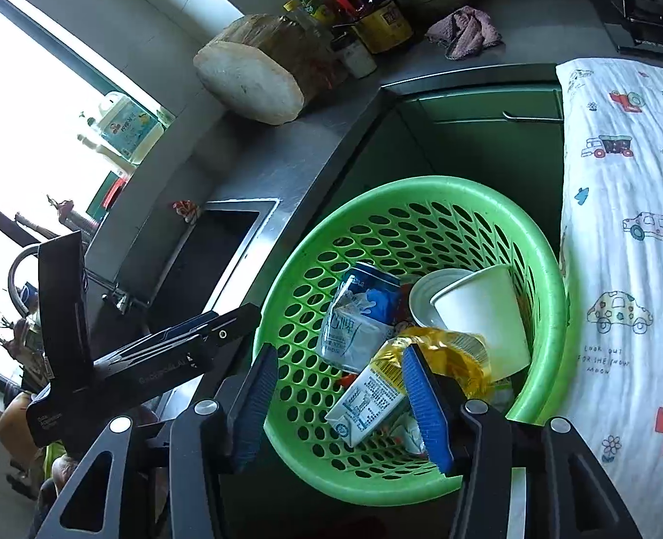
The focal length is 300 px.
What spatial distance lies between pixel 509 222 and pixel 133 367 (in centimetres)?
24.4

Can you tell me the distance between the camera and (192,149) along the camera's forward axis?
29.52 inches

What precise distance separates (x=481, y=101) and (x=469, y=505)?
1.733 feet

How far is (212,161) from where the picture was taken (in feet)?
2.583

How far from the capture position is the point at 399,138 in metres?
0.539

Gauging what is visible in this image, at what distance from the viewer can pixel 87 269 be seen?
0.619 metres

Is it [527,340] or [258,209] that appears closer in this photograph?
[527,340]

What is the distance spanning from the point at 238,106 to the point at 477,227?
73.7 centimetres

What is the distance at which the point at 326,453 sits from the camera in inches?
8.22

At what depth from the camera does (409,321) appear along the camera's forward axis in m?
0.305

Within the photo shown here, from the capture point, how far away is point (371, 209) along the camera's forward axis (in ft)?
0.960

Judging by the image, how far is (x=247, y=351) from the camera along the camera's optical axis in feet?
1.355

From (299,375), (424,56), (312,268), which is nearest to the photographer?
(299,375)

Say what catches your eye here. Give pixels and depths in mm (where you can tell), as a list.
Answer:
- printed cloth (646,245)
- blue milk can (363,309): 296 mm
- white paper cup (480,313): 201 mm
- milk carton (368,401): 230 mm
- green perforated basket (436,196): 247 mm
- yellow plastic wrapper (456,348): 190 mm

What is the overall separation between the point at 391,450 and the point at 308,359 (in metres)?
0.132

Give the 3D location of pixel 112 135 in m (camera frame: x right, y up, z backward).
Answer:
(-0.600, 0.368, -0.599)

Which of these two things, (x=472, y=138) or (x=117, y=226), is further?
(x=117, y=226)

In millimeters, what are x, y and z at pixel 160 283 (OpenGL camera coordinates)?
(-446, -35, -697)
